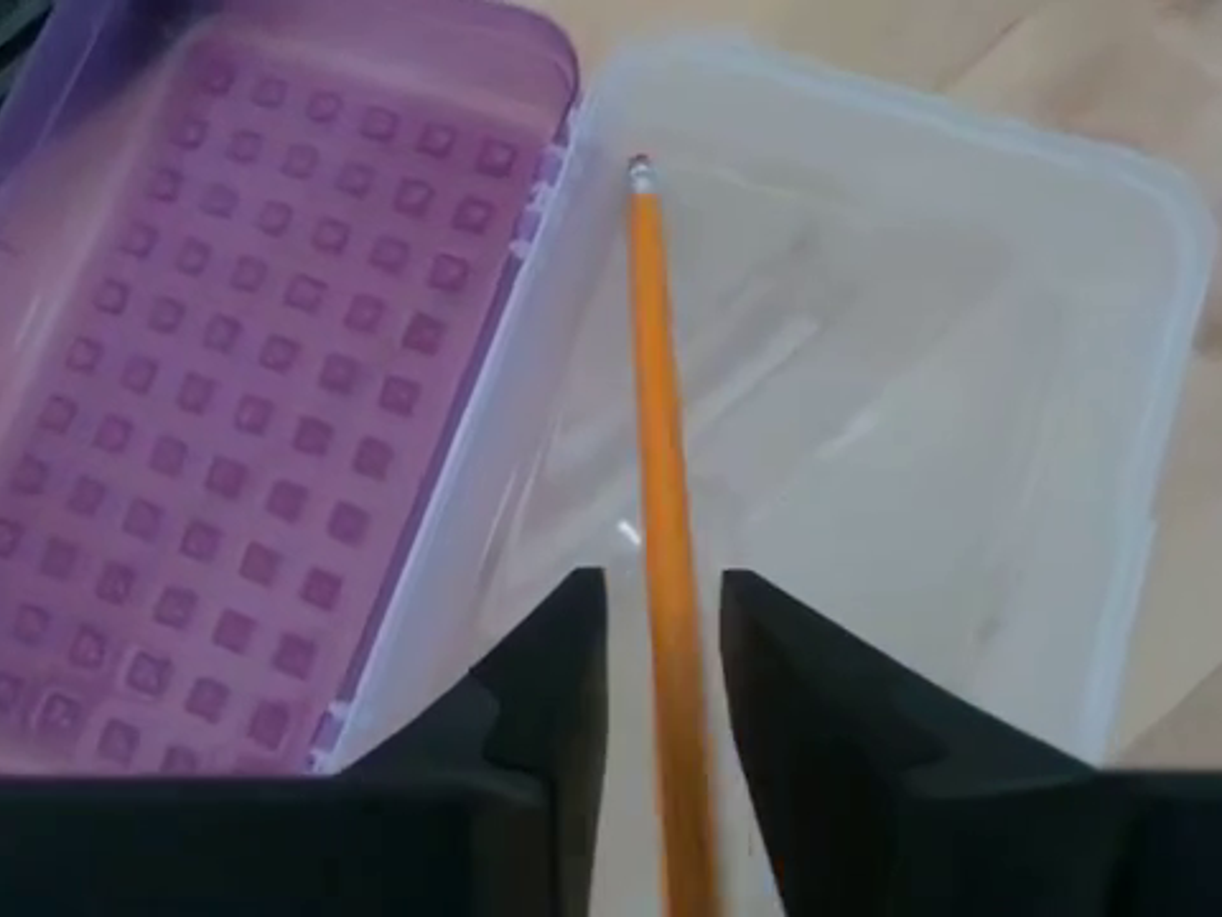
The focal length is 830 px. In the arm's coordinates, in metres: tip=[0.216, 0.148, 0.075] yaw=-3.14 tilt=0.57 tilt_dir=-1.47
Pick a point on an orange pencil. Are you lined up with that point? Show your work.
Orange pencil: at (683, 831)
Going straight down, the gripper lands at: (668, 610)
Error right in the image ≈ 0.001 m
Error up in the image ≈ -0.024 m
Image right, in the arm's axes = (cos(yaw), sin(yaw)) = (cos(-3.14), sin(-3.14)) = (-1.000, -0.002)
Image up, in the arm's axes = (-sin(yaw), cos(yaw)) = (0.002, -1.000)
Move = error right × image right + error up × image up = 0.001 × (-1.000, -0.002) + (-0.024) × (0.002, -1.000) = (-0.001, 0.024) m
Goal = tip + move = (0.216, 0.148) + (-0.001, 0.024) = (0.215, 0.172) m
Distance to move = √((-0.001)² + 0.024²) = 0.024 m
Lined up (within 0.02 m)? 0.024 ≥ 0.02, so no
